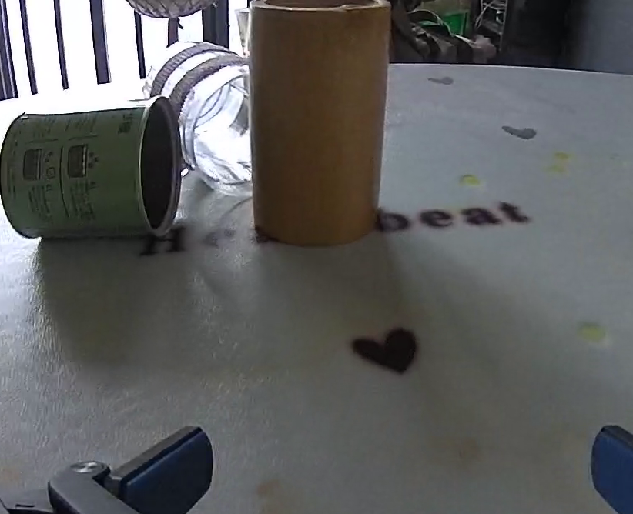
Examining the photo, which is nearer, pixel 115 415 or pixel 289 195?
pixel 115 415

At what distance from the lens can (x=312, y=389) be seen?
211 millimetres

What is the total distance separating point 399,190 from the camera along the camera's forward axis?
1.138 feet

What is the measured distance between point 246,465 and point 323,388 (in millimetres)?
44

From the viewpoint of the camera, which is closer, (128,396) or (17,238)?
(128,396)

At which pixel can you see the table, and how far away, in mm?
[171, 352], 229 mm

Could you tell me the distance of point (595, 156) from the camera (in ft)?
1.32

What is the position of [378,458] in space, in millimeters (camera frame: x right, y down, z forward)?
(20, 67, 183)

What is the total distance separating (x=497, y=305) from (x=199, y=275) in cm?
14.1

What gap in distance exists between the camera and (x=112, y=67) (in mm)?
1916

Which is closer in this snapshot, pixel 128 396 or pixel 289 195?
pixel 128 396

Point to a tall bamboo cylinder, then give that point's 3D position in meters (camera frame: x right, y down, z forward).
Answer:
(319, 121), at (0.000, -0.063, 0.262)

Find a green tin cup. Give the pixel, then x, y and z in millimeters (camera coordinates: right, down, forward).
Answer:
[88,171], at (-111, -42, 261)

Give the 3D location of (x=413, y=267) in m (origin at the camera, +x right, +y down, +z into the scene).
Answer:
(0.047, 0.005, 0.277)

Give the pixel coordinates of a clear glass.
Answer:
[206, 121]

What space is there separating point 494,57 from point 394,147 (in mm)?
1163

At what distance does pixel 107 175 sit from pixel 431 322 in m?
0.17

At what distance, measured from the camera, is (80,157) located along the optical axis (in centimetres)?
26.0

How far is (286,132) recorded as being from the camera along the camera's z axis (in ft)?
0.88

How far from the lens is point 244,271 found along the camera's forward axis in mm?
277

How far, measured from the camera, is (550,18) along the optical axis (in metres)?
1.30
